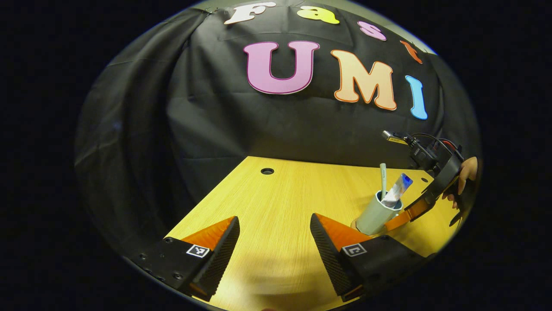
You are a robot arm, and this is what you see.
(1) Distance of the counter at pixel <276, 194> from the lens?
A) 66.6cm B) 42.0cm
Solution: B) 42.0cm
(2) So is pixel <303, 85> further from the camera than 20cm, would you say?
A) Yes B) No
Solution: A) Yes
(3) Between pixel <328, 159> and the cup at pixel <377, 214>, how far is it?
A) 26.4cm B) 44.7cm C) 75.5cm
Solution: B) 44.7cm
(4) Which of the cup at pixel <377, 214> and pixel <332, 228> is the camera farther from?
A) the cup at pixel <377, 214> B) pixel <332, 228>
Solution: A) the cup at pixel <377, 214>
(5) depth check: pixel <326, 153> vs pixel <276, 222>, which is farther
A) pixel <326, 153> B) pixel <276, 222>
Solution: A) pixel <326, 153>
(6) what is distance between pixel <192, 122> and the counter at pixel <276, 194>
A) 56.9cm B) 80.3cm C) 40.3cm D) 113.4cm
Solution: A) 56.9cm
